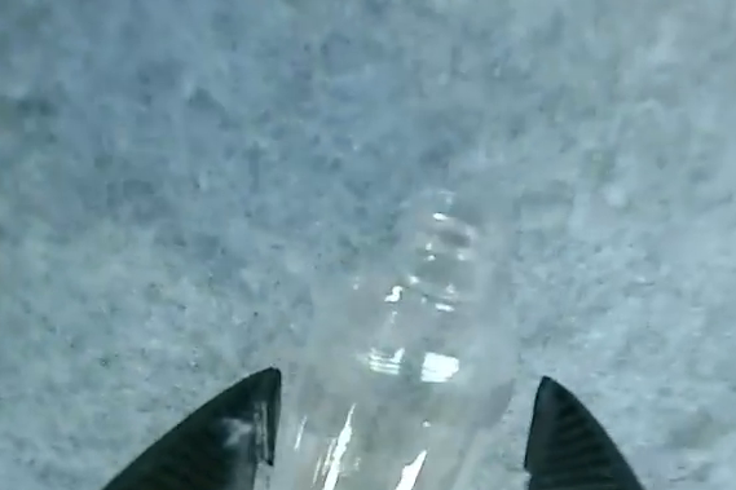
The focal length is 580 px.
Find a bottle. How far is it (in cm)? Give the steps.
Pixel: (401, 389)
Endpoints: (303, 364), (482, 448)
Apparent size = sqrt((482 - 303)**2 + (448 - 364)**2) = 198 px
Actual size ~ 5.2 cm
Depth = focal length * actual size / apparent size = 580 * 5.2 / 198 = 15.2 cm
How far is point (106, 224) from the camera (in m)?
0.131
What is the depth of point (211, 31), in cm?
10.9
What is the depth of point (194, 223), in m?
0.129
